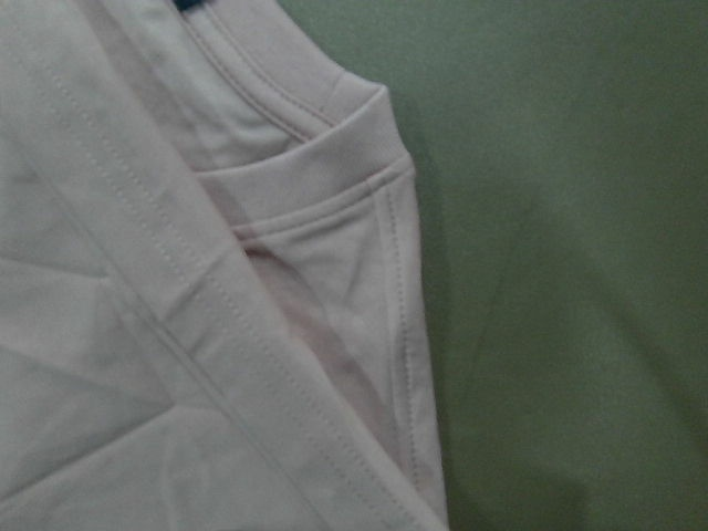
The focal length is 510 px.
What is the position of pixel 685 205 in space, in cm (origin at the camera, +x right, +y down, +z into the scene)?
(9.1, -1.6, 14.1)

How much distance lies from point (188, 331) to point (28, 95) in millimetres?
78

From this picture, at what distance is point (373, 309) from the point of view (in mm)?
140

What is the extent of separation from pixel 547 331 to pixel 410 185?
0.055m

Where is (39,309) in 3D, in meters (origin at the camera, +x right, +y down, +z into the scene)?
(-0.087, 0.013, 0.141)

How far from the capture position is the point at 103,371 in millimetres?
140

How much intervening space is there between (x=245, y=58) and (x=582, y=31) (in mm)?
94

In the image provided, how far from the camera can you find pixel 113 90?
0.137 metres

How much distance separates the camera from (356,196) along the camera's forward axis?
0.457 feet

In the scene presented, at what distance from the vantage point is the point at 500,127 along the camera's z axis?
14.2cm

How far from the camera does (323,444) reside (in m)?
0.137

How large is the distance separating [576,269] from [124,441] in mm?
133

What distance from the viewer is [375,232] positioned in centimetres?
13.9

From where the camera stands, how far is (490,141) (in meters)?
0.142

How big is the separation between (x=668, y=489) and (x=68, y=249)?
0.178m

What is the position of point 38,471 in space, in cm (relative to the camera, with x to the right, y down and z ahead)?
(-8.8, 5.8, 14.1)

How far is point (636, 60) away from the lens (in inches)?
5.57
